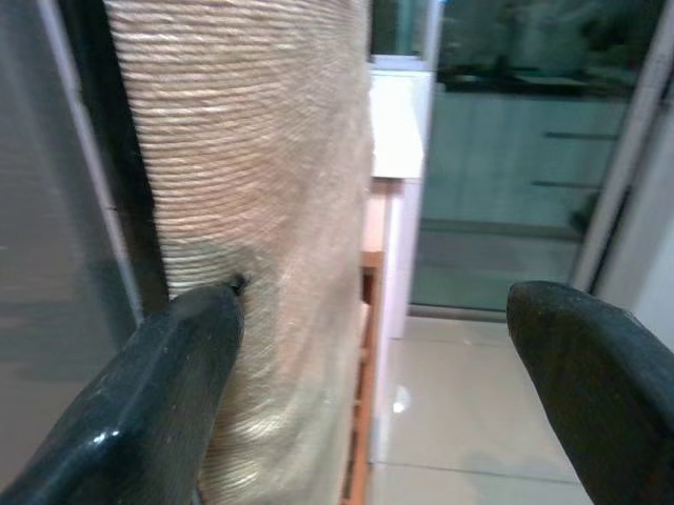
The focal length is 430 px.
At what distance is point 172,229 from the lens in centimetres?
9.8

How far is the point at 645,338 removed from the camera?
6.6 centimetres

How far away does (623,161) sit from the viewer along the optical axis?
115.5 centimetres

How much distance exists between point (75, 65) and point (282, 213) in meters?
0.055

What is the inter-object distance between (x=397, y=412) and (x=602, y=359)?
109.7 cm

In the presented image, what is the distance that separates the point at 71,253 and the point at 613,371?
0.112 m

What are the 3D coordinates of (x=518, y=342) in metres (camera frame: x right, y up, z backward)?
(0.041, -0.020, -0.096)

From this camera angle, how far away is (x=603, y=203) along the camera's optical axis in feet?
3.973

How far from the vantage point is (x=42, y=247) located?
0.325ft

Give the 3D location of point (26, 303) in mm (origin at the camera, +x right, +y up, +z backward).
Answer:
(-78, -13, -106)

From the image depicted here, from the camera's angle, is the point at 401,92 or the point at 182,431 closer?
the point at 182,431

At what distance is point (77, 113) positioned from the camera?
0.084m

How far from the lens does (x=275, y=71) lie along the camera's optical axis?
0.098m

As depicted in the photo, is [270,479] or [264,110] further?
[270,479]

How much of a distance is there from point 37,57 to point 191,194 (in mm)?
36

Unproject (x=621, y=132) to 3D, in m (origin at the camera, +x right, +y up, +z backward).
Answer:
(0.758, 0.320, -1.129)

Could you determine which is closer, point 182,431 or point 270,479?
point 182,431

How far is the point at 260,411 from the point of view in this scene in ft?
0.425

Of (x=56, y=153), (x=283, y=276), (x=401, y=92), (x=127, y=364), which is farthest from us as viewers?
(x=401, y=92)

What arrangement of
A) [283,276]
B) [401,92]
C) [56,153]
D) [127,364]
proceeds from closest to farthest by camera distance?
1. [127,364]
2. [56,153]
3. [283,276]
4. [401,92]

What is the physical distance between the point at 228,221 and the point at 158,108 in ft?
0.092

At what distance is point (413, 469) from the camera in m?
0.970

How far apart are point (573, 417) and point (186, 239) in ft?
0.283
